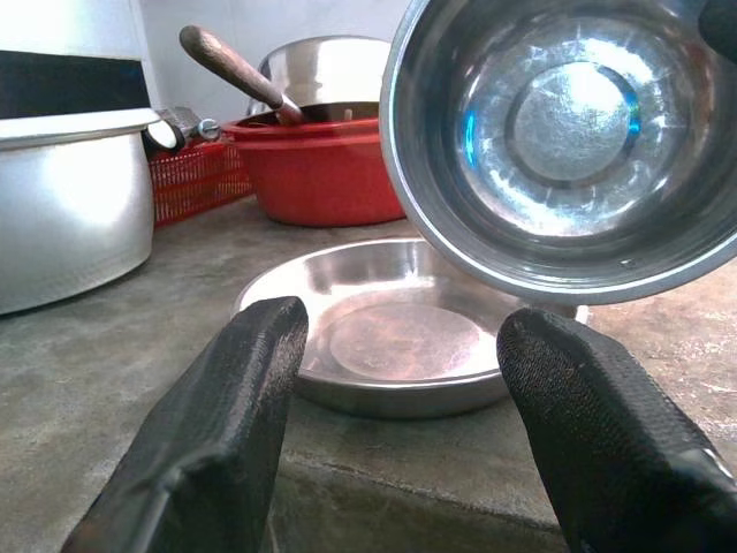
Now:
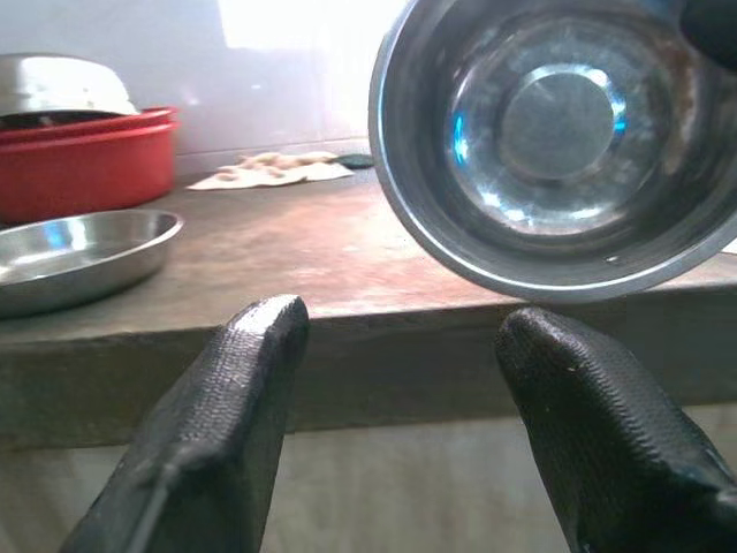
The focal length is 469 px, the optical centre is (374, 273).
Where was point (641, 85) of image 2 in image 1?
moved
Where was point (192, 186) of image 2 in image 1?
hidden
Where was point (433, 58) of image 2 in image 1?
moved
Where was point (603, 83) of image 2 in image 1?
moved
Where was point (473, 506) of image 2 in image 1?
out of view
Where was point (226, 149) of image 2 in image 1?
hidden
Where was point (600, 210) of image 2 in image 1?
moved
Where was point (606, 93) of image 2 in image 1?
moved
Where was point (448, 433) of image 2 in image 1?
out of view
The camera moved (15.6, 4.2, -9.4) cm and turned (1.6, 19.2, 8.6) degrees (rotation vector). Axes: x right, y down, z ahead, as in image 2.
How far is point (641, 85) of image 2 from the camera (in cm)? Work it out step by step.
In image 1: it moved, so can't triangulate
Depth by eye: about 21.9 cm
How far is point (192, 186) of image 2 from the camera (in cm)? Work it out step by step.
In image 1: hidden, so can't triangulate
Depth by eye: about 63.4 cm
